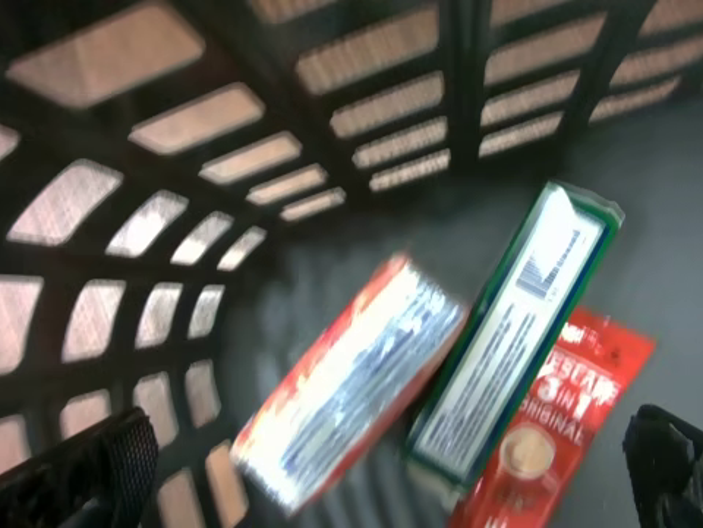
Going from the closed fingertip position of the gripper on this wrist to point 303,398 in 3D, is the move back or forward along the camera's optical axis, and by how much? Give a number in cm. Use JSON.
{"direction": "forward", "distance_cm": 3.2}

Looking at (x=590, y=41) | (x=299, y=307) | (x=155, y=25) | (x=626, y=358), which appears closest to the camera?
(x=155, y=25)

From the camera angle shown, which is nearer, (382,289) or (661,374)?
(382,289)

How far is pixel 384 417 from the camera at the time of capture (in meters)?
0.12

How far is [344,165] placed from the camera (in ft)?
0.43

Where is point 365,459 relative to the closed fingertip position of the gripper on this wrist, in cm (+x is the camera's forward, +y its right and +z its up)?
(8.1, -0.2, -3.9)

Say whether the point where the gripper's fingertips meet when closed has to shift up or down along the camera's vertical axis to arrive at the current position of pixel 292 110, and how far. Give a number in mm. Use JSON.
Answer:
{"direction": "up", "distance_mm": 66}

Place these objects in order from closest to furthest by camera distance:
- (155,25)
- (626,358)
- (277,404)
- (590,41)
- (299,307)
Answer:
(155,25)
(590,41)
(277,404)
(626,358)
(299,307)

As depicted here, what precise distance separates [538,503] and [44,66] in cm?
17.0

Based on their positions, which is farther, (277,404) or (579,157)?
(579,157)

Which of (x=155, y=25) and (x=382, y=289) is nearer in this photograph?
(x=155, y=25)

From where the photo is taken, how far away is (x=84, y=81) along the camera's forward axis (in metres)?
0.08

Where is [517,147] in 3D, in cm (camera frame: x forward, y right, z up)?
(15.2, 5.5, 3.8)

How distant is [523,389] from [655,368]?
60 millimetres

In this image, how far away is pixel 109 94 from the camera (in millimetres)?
80

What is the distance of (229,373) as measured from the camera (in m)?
0.18

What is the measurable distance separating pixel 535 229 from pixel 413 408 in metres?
0.06

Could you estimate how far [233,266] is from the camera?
166 mm

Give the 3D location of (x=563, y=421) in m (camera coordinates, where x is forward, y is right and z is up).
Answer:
(0.152, 0.071, -0.053)

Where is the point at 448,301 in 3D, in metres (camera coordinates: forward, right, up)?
(0.122, 0.025, -0.010)

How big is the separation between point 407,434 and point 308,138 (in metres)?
0.09

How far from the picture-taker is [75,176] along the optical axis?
9.4 centimetres

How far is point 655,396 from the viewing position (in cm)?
15.5

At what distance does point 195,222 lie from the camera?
5.10 inches

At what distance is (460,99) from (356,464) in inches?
5.23

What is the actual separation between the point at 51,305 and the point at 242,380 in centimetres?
8.3

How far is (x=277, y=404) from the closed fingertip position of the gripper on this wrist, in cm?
4.4
